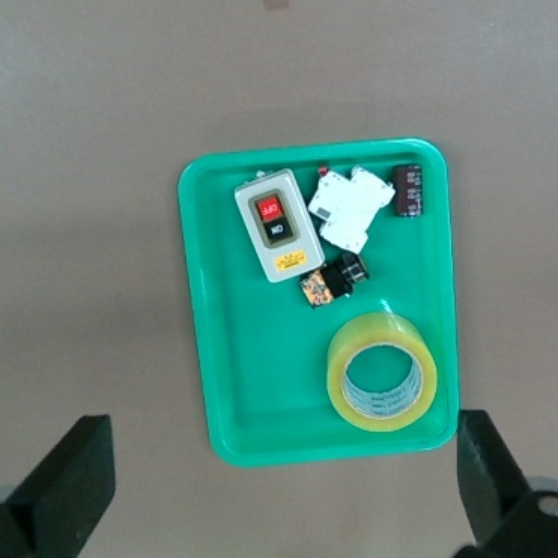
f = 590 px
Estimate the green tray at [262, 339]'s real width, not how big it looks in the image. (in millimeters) 263 mm
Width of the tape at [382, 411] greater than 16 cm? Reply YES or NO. NO
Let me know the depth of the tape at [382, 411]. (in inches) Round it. 23 in
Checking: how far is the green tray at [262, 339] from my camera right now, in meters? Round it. 0.62 m
